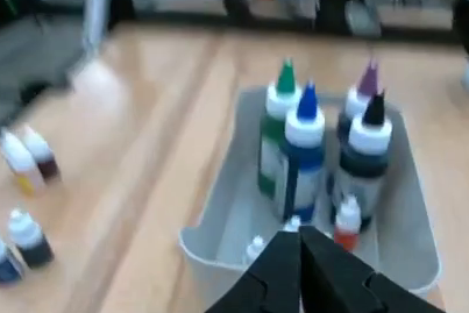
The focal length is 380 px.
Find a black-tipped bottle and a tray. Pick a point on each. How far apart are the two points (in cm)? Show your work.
Black-tipped bottle: pixel (364, 149), depth ≈ 25.5 cm
Tray: pixel (397, 249), depth ≈ 27.0 cm
Gap in the image plane ≈ 7.6 cm
Depth gap = 27.0 − 25.5 = 1.5 cm
Total distance = √(gap in the image plane² + depth gap²) = √(7.6² + 1.5²) = 7.7 cm
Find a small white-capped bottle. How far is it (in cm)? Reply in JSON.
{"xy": [25, 230], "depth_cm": 25.4}
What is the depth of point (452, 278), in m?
0.280
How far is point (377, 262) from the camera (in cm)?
28.8
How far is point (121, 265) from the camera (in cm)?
28.0
